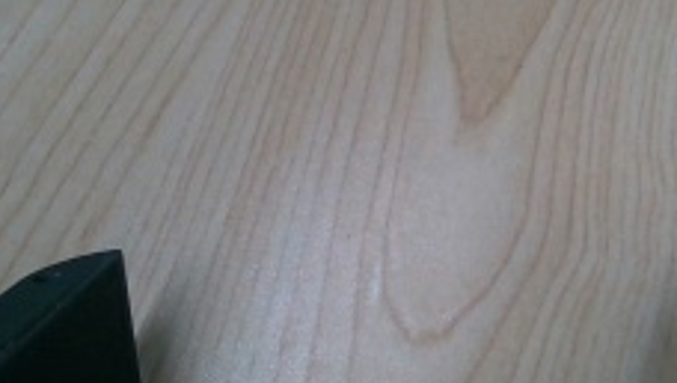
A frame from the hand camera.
Depth of the wooden table @ (458, 102) from the viewer? Roughly is fine.
About 13 cm
Which is closer to where the photo was taken from, point (488, 13) or point (524, 194)?
Point (524, 194)
I need to know: is point (420, 90) over 6.4 cm from the camera?
Yes
